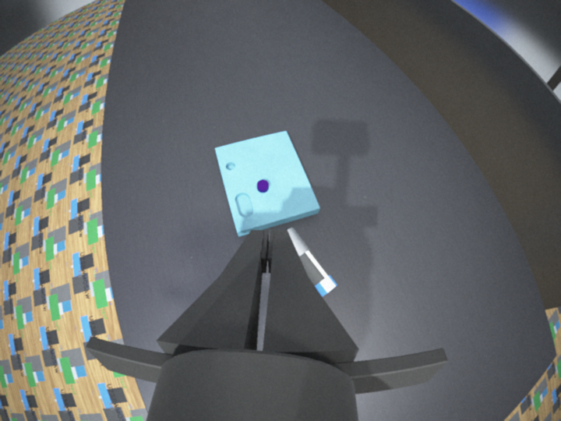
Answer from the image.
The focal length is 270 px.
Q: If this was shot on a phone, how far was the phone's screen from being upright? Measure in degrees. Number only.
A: 66
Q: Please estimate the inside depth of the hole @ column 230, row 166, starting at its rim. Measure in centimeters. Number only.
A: 0.7
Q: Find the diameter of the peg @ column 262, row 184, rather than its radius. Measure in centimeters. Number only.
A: 1.3
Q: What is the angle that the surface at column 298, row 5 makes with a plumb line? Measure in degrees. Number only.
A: 90
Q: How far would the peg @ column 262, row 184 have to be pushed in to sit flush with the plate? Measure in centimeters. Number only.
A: 0.6
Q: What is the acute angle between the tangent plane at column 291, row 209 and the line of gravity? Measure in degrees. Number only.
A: 90
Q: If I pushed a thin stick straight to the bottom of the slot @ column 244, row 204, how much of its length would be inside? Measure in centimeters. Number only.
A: 0.7
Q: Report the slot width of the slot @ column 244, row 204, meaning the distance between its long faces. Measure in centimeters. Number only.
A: 1.5
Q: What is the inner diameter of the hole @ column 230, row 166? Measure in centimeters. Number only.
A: 1.1
